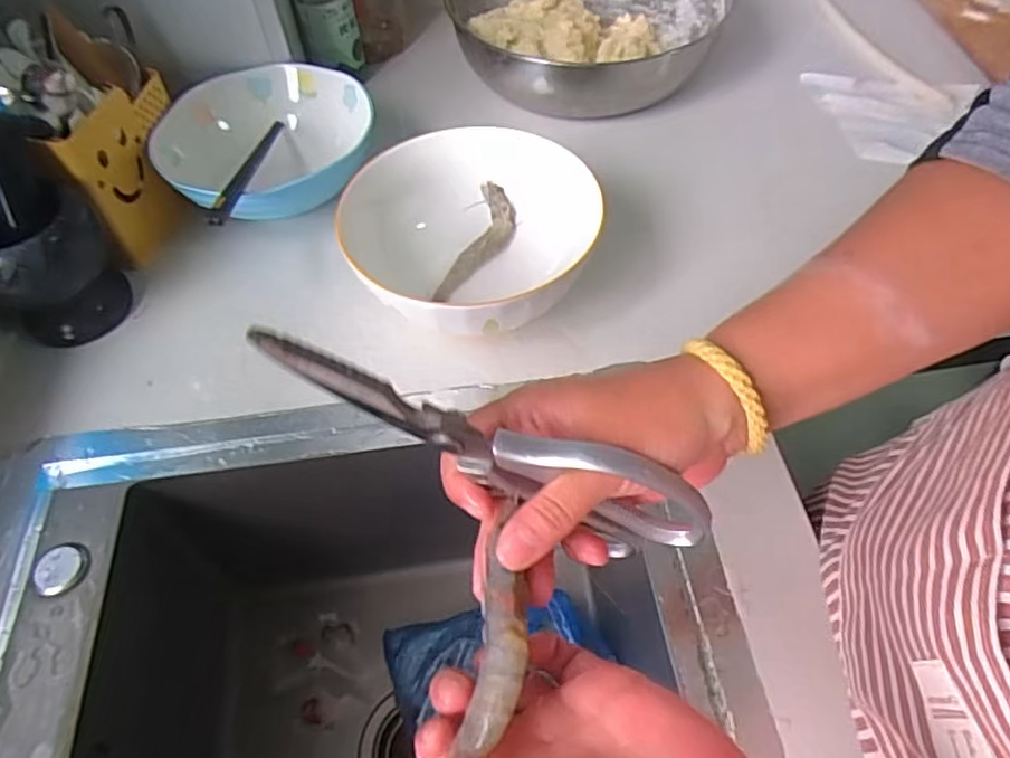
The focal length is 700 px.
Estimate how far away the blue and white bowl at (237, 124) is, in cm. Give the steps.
Endpoints: (147, 140), (370, 140)
Actual size ≈ 21.1 cm
Size in the image = 370 − 147 = 223 px
Depth = focal length × actual size ÷ size in the image = 700 × 21.1 ÷ 223 = 66.2 cm
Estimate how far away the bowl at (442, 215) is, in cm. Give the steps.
Endpoints: (335, 223), (604, 223)
Actual size ≈ 21.8 cm
Size in the image = 604 − 335 = 269 px
Depth = focal length × actual size ÷ size in the image = 700 × 21.8 ÷ 269 = 56.7 cm
